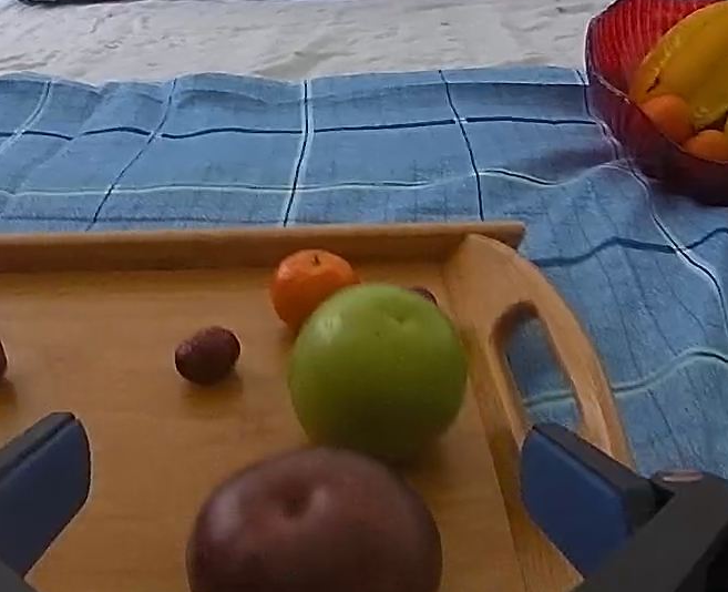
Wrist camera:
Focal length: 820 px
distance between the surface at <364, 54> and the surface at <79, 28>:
16.1 in
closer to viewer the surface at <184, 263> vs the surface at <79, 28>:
The surface at <184, 263>
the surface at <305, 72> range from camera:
29.2 in
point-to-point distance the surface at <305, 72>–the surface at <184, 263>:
15.7 in
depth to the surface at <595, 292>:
14.9 in
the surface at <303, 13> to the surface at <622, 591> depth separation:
36.4 in
